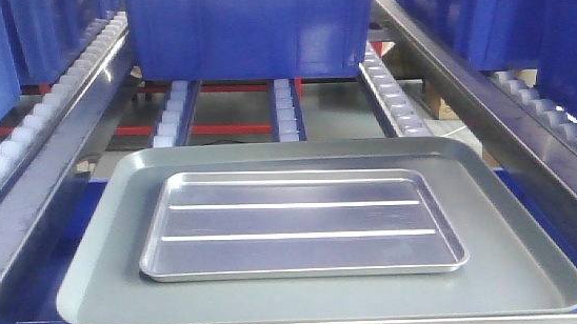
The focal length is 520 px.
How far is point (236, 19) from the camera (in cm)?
71.5
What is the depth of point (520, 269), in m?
0.374
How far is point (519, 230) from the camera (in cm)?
40.6
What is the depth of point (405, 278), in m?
0.366
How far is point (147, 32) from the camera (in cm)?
72.0
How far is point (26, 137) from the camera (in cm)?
61.6
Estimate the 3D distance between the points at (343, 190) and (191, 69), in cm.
38.2
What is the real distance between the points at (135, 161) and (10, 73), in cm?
27.6
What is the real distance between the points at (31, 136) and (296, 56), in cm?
37.0
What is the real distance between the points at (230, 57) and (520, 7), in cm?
41.1
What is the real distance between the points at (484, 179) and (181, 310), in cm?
30.0
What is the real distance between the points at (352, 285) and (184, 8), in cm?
50.3
